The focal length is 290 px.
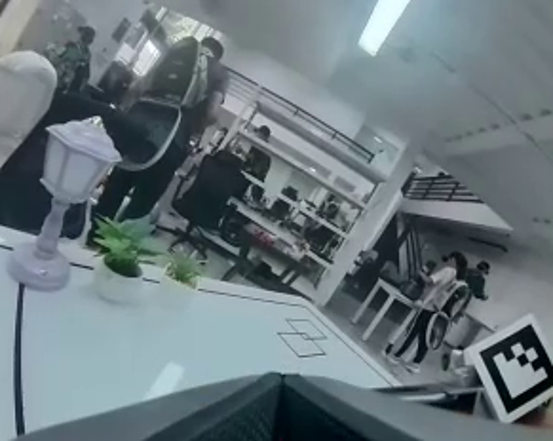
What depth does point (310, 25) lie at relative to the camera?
2867mm

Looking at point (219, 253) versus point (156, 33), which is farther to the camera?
point (156, 33)

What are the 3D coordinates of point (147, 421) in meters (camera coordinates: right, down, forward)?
(-0.035, 0.053, 0.063)

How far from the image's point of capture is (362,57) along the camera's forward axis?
288.4 cm

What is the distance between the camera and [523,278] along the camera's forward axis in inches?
152.00

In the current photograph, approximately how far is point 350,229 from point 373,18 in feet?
8.445

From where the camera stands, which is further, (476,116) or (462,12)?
(476,116)

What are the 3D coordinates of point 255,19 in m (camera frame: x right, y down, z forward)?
(-0.261, -2.556, 3.273)

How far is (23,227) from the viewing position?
33.05 inches

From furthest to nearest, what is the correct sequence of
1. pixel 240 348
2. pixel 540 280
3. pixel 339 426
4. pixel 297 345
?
pixel 540 280
pixel 297 345
pixel 240 348
pixel 339 426

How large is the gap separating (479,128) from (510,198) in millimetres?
1396

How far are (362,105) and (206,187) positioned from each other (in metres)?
2.429

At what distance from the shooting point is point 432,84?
2585mm

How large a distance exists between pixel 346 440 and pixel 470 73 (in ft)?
9.842

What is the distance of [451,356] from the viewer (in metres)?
0.226

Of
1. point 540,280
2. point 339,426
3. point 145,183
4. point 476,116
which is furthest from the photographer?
point 540,280

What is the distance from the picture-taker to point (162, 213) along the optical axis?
3.032 metres

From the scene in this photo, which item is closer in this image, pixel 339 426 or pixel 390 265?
pixel 339 426

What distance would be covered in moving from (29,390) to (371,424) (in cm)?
24.2

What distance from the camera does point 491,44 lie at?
172.7cm

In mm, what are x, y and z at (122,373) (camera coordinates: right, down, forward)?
(-147, 144, 231)

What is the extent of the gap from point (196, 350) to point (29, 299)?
20.0 cm

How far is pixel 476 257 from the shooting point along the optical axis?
454.8 centimetres
